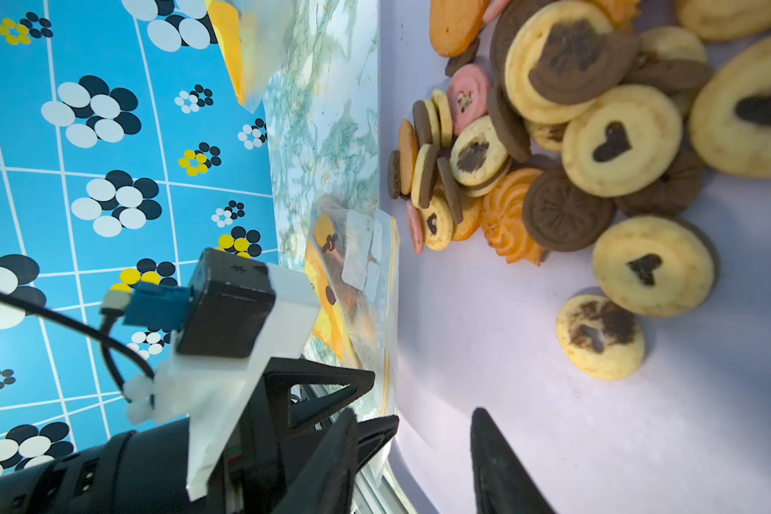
- Tell me whether the ziploc bag at column 253, row 24 is above or below the gripper axis in the wrist view, and how far. In mm, please. Positive means down.
= -163
- Need to know: does aligning with the ziploc bag at column 253, row 24 require a leftward move of the jaws?
= yep
- How far to go forward till I'm level with the ziploc bag at column 253, row 24 (mm)?
= 358
